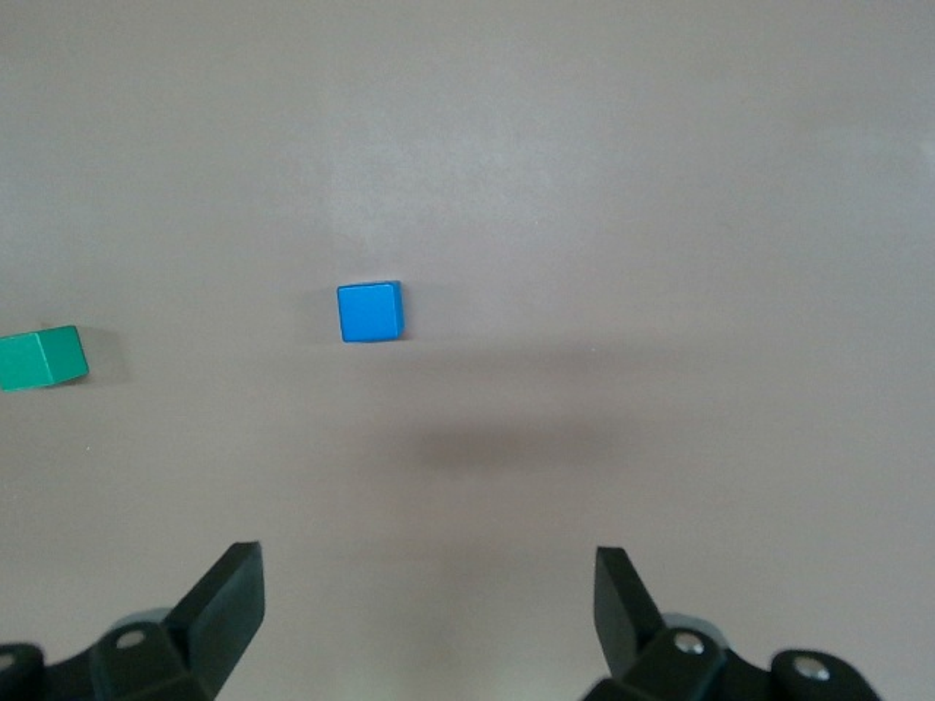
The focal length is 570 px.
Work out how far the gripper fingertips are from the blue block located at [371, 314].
35.1 cm.

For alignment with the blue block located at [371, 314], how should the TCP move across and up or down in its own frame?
7.3 cm to the left, then 5.4 cm up.

